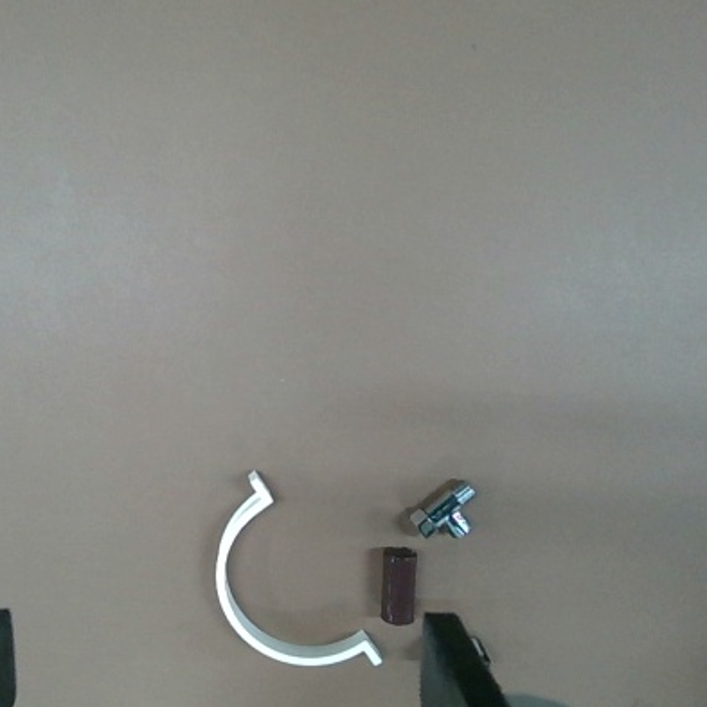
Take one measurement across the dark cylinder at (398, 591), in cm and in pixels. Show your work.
True size ≈ 6.7 cm
Endpoints: (397, 625), (400, 547)
Size in pixels = sqrt((400 - 397)^2 + (625 - 547)^2) = 78 px
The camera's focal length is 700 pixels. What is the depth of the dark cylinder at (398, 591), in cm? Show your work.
Distance from the camera = focal length * true size / size in pixels = 700 * 6.7 / 78 = 60.1 cm
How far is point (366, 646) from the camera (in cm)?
60.8
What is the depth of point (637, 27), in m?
0.575
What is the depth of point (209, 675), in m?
0.628
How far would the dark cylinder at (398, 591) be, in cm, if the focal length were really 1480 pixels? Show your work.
Distance from the camera = focal length * true size / size in pixels = 1480 * 6.7 / 78 = 127.1 cm
